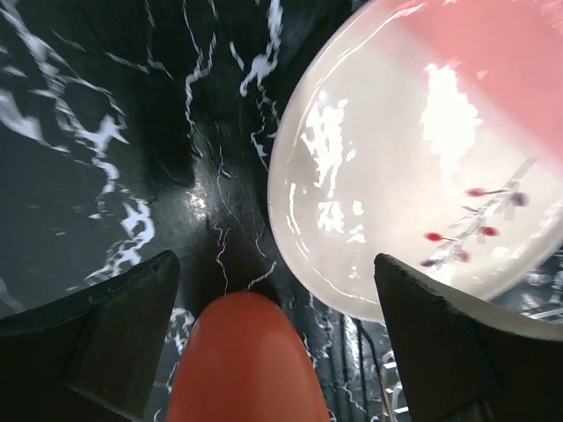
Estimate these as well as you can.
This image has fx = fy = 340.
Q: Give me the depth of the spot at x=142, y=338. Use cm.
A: Roughly 10.8 centimeters.
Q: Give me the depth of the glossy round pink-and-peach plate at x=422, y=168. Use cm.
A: Roughly 19.7 centimeters.
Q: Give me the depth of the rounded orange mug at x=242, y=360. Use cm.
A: Roughly 16.0 centimeters.
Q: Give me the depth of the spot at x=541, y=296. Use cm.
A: Roughly 27.2 centimeters.
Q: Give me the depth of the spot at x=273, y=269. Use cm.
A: Roughly 21.9 centimeters.
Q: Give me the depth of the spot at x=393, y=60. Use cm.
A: Roughly 16.5 centimeters.
